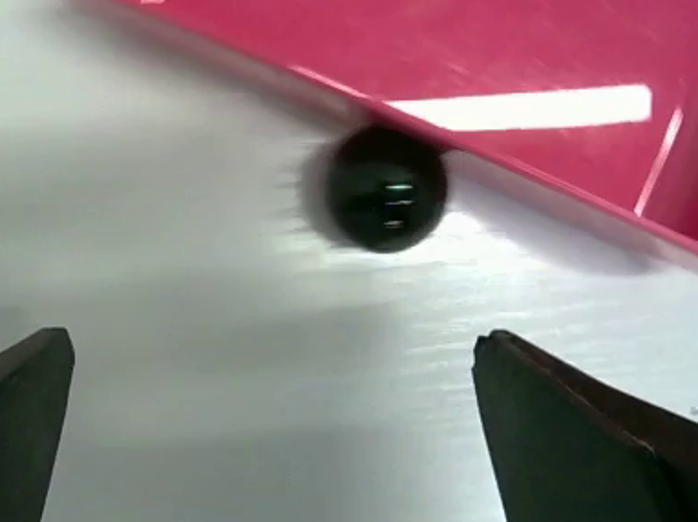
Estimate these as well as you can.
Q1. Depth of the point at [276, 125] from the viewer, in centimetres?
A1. 19.2cm

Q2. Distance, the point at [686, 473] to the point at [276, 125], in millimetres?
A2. 139mm

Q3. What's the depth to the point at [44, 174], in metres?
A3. 0.184m

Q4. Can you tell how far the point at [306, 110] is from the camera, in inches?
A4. 7.6in

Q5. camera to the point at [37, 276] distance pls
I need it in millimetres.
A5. 185mm

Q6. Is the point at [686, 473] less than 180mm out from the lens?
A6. Yes

